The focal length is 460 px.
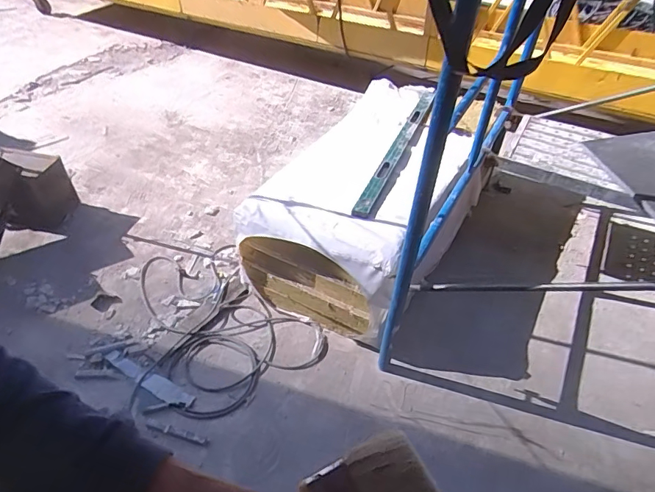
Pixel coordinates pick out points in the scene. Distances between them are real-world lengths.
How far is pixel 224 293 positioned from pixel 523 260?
4.099ft

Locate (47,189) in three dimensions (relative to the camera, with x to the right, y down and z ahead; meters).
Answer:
(-1.239, -0.250, 2.046)

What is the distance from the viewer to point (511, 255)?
2.00m

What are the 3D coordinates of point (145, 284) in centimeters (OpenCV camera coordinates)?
(-73.9, 15.5, 186.9)

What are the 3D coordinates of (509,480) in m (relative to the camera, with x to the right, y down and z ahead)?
(0.508, 0.657, 1.290)

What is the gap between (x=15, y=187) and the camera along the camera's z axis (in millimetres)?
2012

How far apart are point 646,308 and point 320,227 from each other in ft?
4.17

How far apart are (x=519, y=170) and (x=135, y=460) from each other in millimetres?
1642

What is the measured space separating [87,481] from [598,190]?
170.3 cm

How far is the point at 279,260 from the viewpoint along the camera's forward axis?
5.351 ft

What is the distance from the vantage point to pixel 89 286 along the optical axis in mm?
1869

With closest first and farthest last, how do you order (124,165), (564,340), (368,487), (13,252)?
(368,487) → (564,340) → (13,252) → (124,165)

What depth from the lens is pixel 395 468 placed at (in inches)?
14.10

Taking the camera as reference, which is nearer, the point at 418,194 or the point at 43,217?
the point at 418,194

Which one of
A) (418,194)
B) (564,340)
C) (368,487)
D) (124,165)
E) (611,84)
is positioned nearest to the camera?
(368,487)

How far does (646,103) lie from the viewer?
94.83 inches

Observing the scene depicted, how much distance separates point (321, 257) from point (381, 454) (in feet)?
3.85

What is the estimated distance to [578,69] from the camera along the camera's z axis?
237.7 cm

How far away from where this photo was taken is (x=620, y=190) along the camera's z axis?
1584 millimetres

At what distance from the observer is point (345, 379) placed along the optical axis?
151.4 cm

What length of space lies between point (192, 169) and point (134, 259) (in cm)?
71.1

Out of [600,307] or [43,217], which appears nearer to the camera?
[600,307]

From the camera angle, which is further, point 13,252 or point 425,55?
point 425,55
